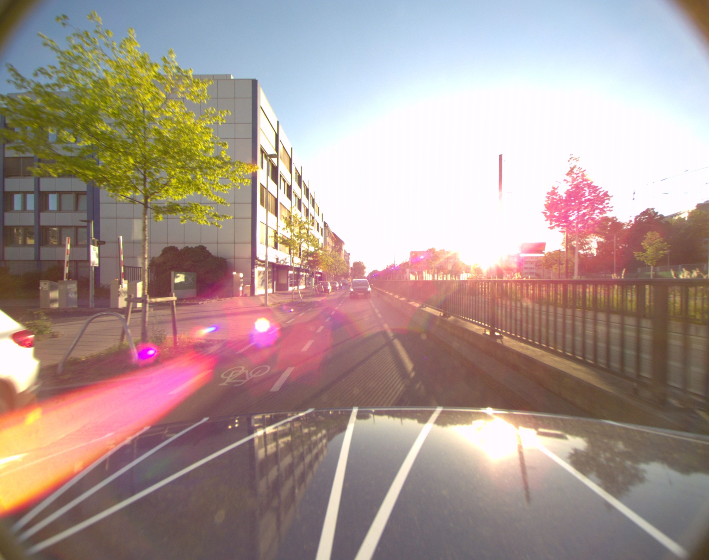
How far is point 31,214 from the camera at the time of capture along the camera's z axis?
23994 millimetres

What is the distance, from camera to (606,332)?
7.49 metres

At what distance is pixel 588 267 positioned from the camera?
76.1 metres

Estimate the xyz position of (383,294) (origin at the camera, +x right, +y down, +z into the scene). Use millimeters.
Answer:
(2472, 1073, 22534)

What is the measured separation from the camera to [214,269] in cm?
1763

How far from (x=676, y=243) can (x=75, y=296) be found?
83.7m

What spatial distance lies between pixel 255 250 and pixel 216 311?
9560mm

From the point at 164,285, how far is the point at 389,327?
49.5 ft

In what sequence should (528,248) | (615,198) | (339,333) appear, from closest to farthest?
(339,333) → (615,198) → (528,248)

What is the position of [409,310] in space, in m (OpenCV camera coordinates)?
(2.30, 1.19, 10.72)

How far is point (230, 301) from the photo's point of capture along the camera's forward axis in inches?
649

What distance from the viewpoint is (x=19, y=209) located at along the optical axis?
25.1 m

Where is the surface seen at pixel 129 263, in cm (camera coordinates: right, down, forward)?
(-1891, -164, 2080)

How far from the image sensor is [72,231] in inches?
954

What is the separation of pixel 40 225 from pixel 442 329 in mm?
37542

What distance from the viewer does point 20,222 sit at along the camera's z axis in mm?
24056

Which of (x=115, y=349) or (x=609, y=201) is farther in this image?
(x=609, y=201)

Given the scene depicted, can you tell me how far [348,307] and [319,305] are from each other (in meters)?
2.72

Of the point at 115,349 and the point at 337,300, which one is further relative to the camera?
the point at 337,300

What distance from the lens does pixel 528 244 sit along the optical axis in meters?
16.5

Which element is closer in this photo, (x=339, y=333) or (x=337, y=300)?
(x=339, y=333)

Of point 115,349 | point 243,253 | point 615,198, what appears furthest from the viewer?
point 243,253

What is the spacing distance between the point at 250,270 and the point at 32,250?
74.8ft
